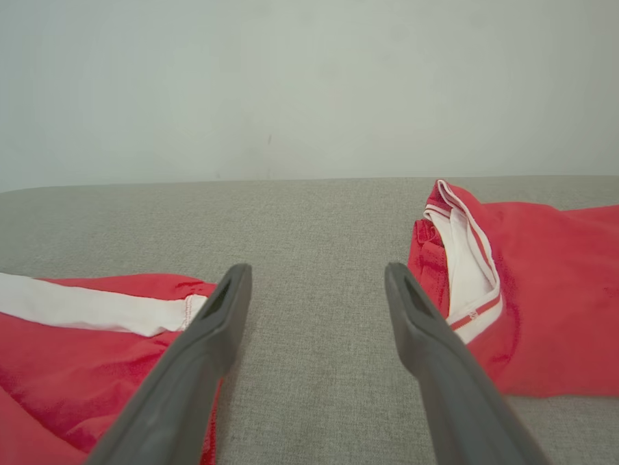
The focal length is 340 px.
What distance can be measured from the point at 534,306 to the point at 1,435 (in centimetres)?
28.7

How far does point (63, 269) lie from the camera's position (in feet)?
1.01

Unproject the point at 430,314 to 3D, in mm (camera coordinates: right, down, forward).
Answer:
(30, 20, 82)

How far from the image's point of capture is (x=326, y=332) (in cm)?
21.8

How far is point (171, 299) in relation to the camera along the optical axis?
223 millimetres

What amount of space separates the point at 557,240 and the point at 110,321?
30.8 centimetres

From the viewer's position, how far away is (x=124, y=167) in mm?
673

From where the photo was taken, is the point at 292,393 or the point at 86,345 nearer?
the point at 292,393

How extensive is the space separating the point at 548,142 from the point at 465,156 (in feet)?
0.40

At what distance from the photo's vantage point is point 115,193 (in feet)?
1.48

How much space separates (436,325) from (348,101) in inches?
19.53

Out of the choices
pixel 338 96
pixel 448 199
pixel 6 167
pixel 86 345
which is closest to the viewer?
pixel 86 345

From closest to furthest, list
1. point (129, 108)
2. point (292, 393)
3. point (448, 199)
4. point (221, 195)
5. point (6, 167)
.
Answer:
1. point (292, 393)
2. point (448, 199)
3. point (221, 195)
4. point (129, 108)
5. point (6, 167)

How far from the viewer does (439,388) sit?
65mm

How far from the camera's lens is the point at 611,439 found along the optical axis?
14.9 centimetres

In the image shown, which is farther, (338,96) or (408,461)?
(338,96)

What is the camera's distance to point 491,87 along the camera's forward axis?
1.534 ft

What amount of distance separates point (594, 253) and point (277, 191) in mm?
303

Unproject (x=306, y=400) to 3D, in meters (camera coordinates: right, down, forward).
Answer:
(-0.002, 0.094, 0.187)

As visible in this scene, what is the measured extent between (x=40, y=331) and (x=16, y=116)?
63.8cm

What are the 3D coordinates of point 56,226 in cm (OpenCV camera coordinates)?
(-28.3, -0.6, 38.5)

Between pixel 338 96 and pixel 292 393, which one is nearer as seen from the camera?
pixel 292 393

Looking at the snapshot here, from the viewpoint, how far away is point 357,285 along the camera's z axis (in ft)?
0.81
